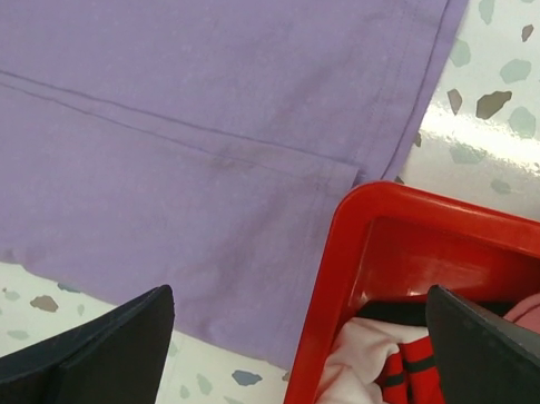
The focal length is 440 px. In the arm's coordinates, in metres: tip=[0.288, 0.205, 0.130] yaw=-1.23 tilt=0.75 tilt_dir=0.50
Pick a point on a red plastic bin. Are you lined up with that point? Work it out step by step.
Red plastic bin: pixel (401, 240)
Spot straight below the gripper: (313, 273)
Gap right in the image ≈ 0.042 m
Gap up in the image ≈ 0.004 m
Image right, in the arm's axes = (cos(yaw), sin(yaw)) = (cos(-1.23), sin(-1.23)) = (0.334, -0.942)
Image up, in the arm's axes = (-sin(yaw), cos(yaw)) = (0.942, 0.334)
Move = gap right × image right + gap up × image up = 0.042 × (0.334, -0.942) + 0.004 × (0.942, 0.334) = (0.018, -0.038) m
Target = tip + move = (0.288, 0.205) + (0.018, -0.038) = (0.306, 0.167) m
Distance to move = √(0.018² + (-0.038)²) = 0.042 m
Lined up (within 0.02 m)? 0.042 ≥ 0.02, so no
